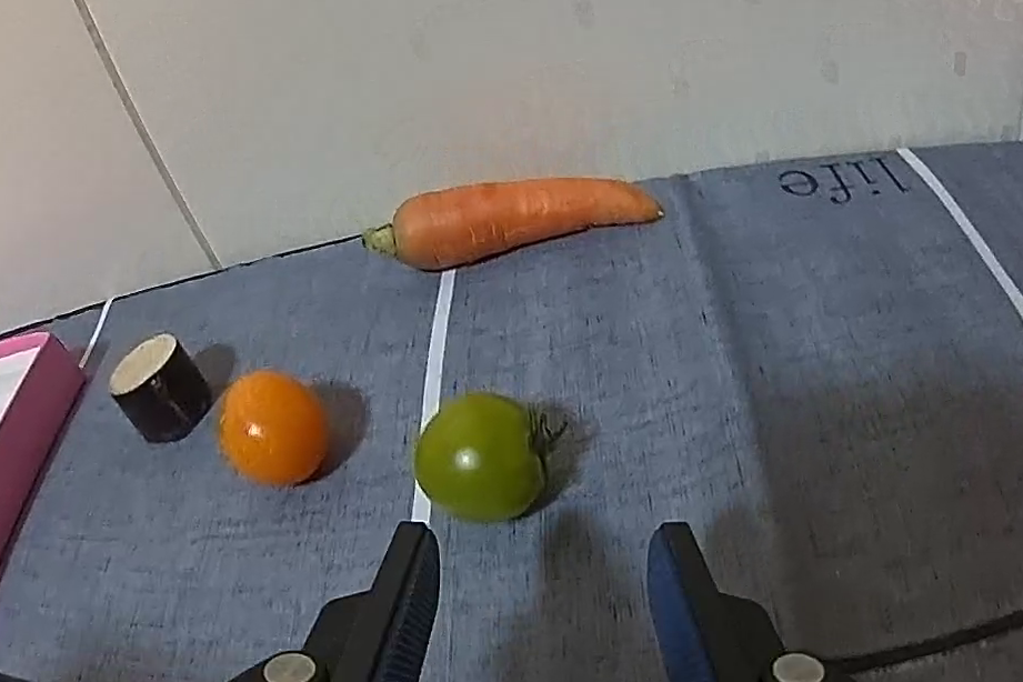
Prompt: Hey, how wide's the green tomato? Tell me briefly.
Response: roughly 32 millimetres

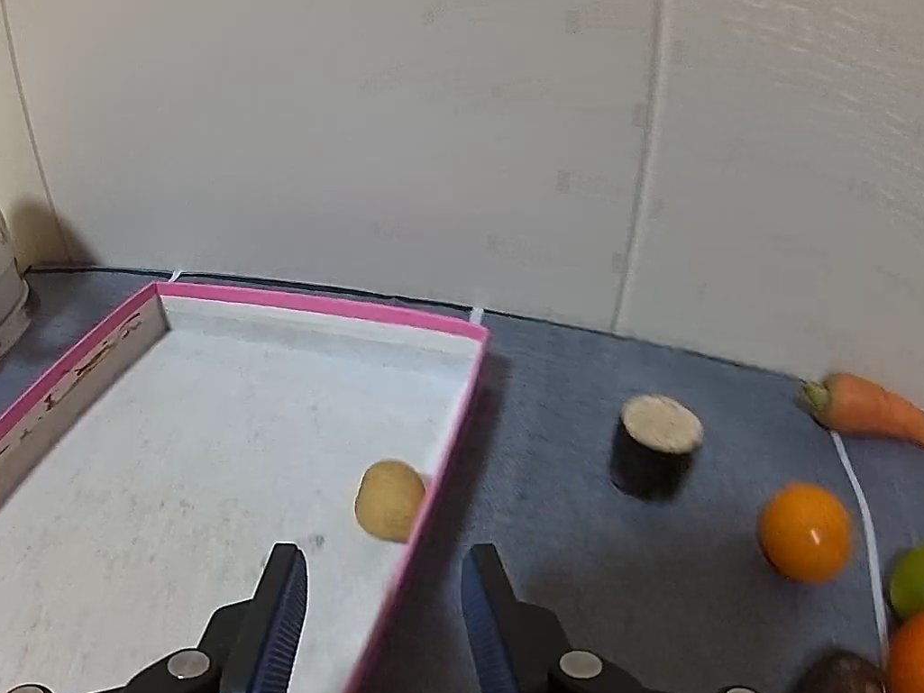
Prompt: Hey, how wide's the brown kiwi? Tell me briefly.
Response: roughly 23 millimetres

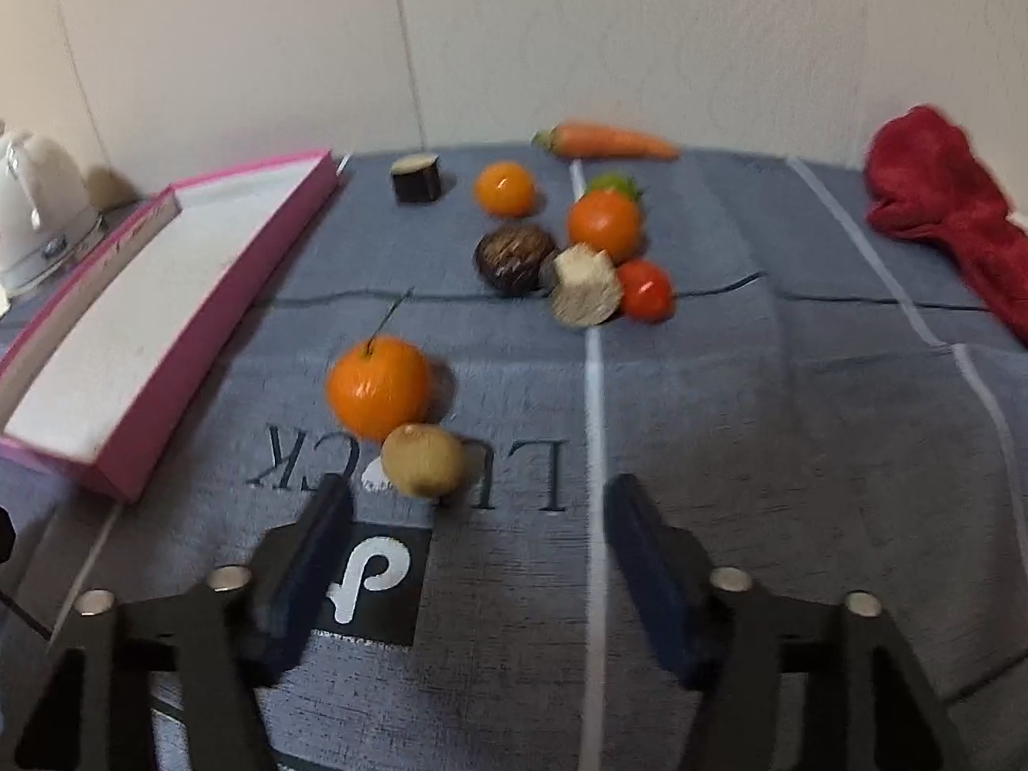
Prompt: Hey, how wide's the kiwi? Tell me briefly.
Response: roughly 30 millimetres

